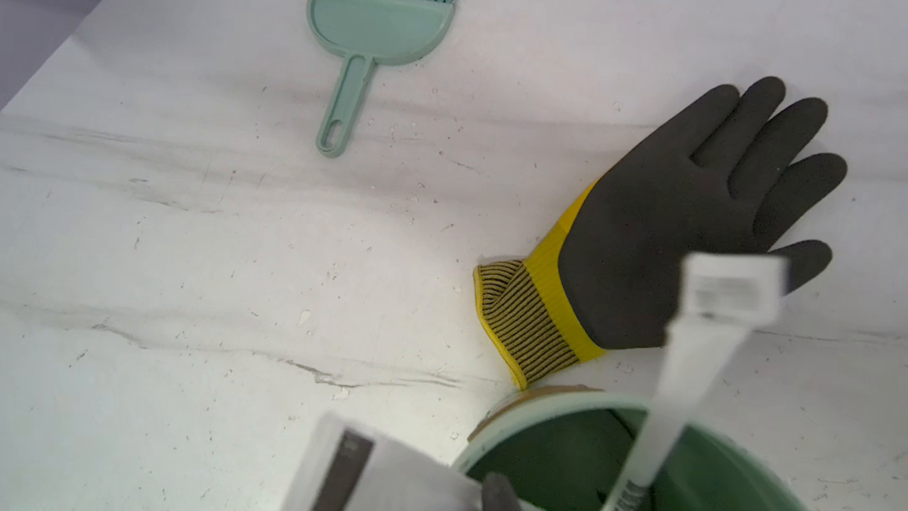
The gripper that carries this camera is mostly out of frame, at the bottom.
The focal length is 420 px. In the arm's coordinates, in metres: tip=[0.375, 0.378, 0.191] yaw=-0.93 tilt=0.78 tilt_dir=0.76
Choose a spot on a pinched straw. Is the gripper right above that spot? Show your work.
Pinched straw: at (376, 503)
Going straight down, the gripper lands at: (451, 502)
Gap right in the image: about -0.007 m
Gap up in the image: about 0.007 m
Image right, in the arm's axes = (cos(yaw), sin(yaw)) = (cos(-0.93), sin(-0.93)) = (0.598, -0.802)
Image up, in the arm's axes = (-sin(yaw), cos(yaw)) = (0.802, 0.598)
Move = gap right * image right + gap up * image up = -0.007 * (0.598, -0.802) + 0.007 * (0.802, 0.598) = (0.001, 0.010) m
Target = tip + move = (0.375, 0.378) + (0.001, 0.010) = (0.376, 0.388) m
Length of the move = sqrt(0.001^2 + 0.010^2) = 0.010 m
Lined up (within 0.02 m)? 0.010 < 0.02, so yes
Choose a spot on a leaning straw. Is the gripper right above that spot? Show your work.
Leaning straw: at (694, 341)
Going straight down, the gripper lands at: (451, 502)
Gap right in the image: about 0.048 m
Gap up in the image: about 0.031 m
Image right, in the arm's axes = (cos(yaw), sin(yaw)) = (cos(-0.93), sin(-0.93)) = (0.598, -0.802)
Image up, in the arm's axes = (-sin(yaw), cos(yaw)) = (0.802, 0.598)
Move = gap right * image right + gap up * image up = 0.048 * (0.598, -0.802) + 0.031 * (0.802, 0.598) = (0.054, -0.020) m
Target = tip + move = (0.375, 0.378) + (0.054, -0.020) = (0.429, 0.358) m
Length of the move = sqrt(0.054^2 + (-0.020)^2) = 0.058 m
Lined up (within 0.02 m)? 0.058 >= 0.02, so no
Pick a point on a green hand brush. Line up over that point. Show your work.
Green hand brush: at (382, 16)
Going straight down, the gripper lands at: (451, 502)
Gap right in the image: about -0.074 m
Gap up in the image: about 0.289 m
Image right, in the arm's axes = (cos(yaw), sin(yaw)) = (cos(-0.93), sin(-0.93)) = (0.598, -0.802)
Image up, in the arm's axes = (-sin(yaw), cos(yaw)) = (0.802, 0.598)
Move = gap right * image right + gap up * image up = -0.074 * (0.598, -0.802) + 0.289 * (0.802, 0.598) = (0.188, 0.232) m
Target = tip + move = (0.375, 0.378) + (0.188, 0.232) = (0.563, 0.610) m
Length of the move = sqrt(0.188^2 + 0.232^2) = 0.299 m
Lined up before moving (within 0.02 m)? 0.299 >= 0.02, so no
